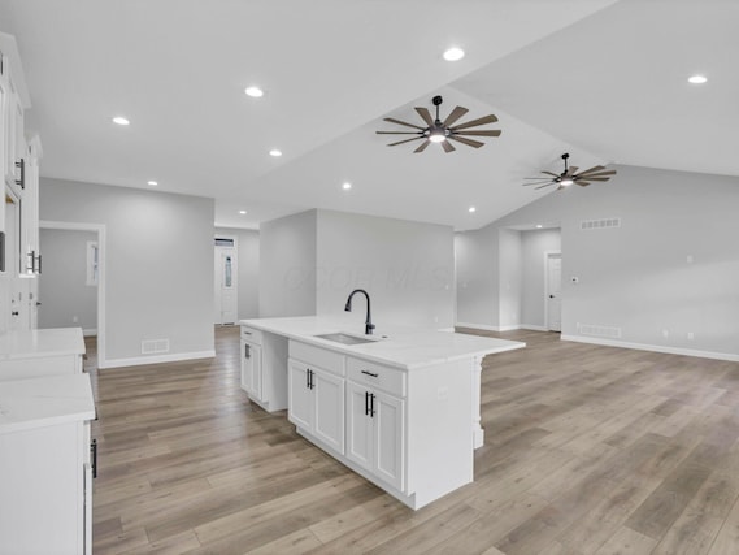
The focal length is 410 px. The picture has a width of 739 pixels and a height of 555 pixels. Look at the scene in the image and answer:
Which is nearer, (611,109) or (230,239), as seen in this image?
(611,109)

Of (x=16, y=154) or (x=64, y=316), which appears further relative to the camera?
(x=64, y=316)

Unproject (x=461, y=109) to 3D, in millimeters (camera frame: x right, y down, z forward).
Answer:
(866, -1579, 3848)

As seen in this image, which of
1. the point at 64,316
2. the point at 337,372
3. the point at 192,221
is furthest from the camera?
the point at 64,316

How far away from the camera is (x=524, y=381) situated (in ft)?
17.4

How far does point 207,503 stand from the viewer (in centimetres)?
243

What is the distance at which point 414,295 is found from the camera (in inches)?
367

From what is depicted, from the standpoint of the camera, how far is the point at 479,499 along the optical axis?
8.23 feet

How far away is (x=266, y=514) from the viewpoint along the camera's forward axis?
2.33m

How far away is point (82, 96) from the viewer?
2.92 metres

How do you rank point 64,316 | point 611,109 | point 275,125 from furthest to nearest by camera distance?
point 64,316
point 611,109
point 275,125

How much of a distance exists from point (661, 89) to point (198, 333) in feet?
21.3

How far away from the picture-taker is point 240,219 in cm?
908

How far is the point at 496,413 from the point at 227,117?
367cm

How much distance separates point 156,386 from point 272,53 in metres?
4.12

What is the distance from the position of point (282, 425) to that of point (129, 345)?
3533 millimetres

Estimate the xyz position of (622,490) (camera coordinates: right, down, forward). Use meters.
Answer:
(1.64, 1.38, 2.66)

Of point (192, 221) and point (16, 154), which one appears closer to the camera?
point (16, 154)

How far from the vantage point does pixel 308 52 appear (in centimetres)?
237

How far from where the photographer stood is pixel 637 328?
772 cm

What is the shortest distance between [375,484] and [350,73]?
266 centimetres

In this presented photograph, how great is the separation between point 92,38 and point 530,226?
9399 mm

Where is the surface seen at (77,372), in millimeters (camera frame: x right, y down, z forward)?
(-1732, 561, 2392)
